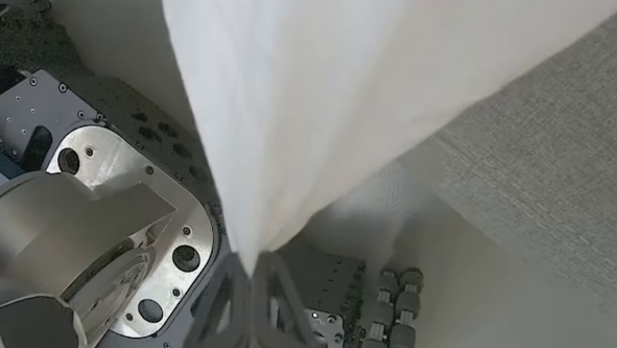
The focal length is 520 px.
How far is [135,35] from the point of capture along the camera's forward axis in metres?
0.59

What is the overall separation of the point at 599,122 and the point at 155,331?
16.63 inches

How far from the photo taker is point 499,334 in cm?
53.7

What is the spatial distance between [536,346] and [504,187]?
41.5 centimetres

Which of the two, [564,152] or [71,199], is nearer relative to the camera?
[564,152]

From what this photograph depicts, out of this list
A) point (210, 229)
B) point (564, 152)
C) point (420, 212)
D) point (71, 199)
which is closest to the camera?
point (564, 152)

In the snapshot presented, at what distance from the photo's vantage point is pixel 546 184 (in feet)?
0.58

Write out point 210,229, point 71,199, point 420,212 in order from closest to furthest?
point 71,199
point 210,229
point 420,212

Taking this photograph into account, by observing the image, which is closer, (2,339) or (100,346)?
(2,339)

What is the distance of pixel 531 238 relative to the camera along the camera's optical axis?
191 mm

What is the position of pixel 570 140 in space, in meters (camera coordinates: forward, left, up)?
(0.170, -0.084, 0.011)

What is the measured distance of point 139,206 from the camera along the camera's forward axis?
0.42 meters

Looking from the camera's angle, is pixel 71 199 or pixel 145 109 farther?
pixel 145 109

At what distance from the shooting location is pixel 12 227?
35.3cm

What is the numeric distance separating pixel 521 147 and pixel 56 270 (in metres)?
0.31

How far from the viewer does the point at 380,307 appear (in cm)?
47.2

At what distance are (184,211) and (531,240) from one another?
320 millimetres

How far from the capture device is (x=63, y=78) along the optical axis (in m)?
0.49

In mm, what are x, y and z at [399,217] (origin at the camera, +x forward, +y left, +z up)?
(544, -95, -46)

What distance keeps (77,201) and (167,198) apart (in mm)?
84

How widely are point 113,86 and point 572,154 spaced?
0.48m

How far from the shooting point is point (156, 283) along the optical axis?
0.46 m

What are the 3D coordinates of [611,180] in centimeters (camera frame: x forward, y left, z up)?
(17.0, -9.7, -0.2)
